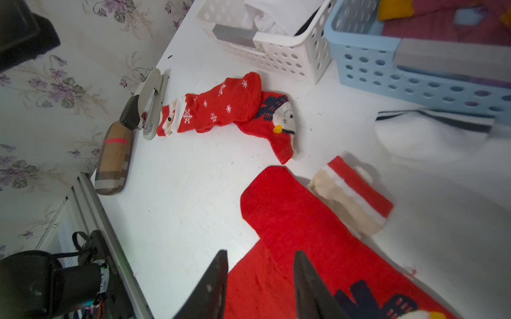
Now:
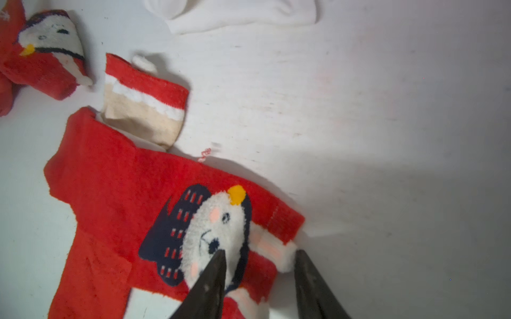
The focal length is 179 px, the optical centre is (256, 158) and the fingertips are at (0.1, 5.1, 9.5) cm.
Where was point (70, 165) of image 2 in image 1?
[268, 207]
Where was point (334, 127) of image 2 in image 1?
out of view
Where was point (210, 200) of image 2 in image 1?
[415, 313]
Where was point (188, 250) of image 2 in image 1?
out of view
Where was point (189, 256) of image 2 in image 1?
out of view
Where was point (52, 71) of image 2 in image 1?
[286, 147]
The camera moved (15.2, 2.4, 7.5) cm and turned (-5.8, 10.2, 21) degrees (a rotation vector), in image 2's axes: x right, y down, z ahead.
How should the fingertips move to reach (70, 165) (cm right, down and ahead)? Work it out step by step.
In image 1: (268, 207)
Lens distortion: small
With the camera's turn undone = (268, 207) rotated by (5.8, -10.2, -21) degrees = (250, 187)
Parallax in x = 250 - 70 = 180 px
Pixels from centre = 250 - 256 = -6 px
Depth = (focal length * move right - pixels from centre * move ahead) / parallax = (179 * 15.2 - (-6) * 7.5) / 180 = (2720.8 - (-45)) / 180 = 2765.8 / 180 = 15.4 cm
Right of the camera = (x - centre x) * depth / focal length = (70 - 256) * 15.4 / 179 = -16.0 cm
Down from the camera = (y - centre y) * depth / focal length = (165 - 158) * 15.4 / 179 = 0.6 cm
Offset = (right, down, depth) - fingertips = (-16.0, 0.6, 15.4) - (0.1, 5.1, 9.5) = (-16.1, -4.5, 5.9) cm
Between the fingers? no
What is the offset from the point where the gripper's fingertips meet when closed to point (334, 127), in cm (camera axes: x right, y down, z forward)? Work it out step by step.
In image 1: out of view, so can't triangulate
Depth ~ 9.3 cm
Right of the camera = (x - centre x) * depth / focal length = (334 - 256) * 9.3 / 179 = 4.1 cm
Down from the camera = (y - centre y) * depth / focal length = (127 - 158) * 9.3 / 179 = -1.6 cm
Offset = (right, down, depth) - fingertips = (4.1, -1.6, 9.3) - (0.1, 5.1, 9.5) = (4.0, -6.7, -0.2) cm
Between the fingers? no
